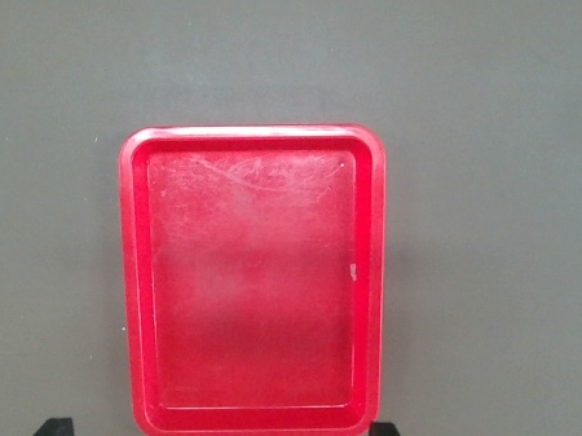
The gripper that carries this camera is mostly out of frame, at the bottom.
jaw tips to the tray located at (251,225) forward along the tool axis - 0.380 meters.
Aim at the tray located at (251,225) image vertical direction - Up.
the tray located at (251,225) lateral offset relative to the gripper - Right by 0.006 meters.
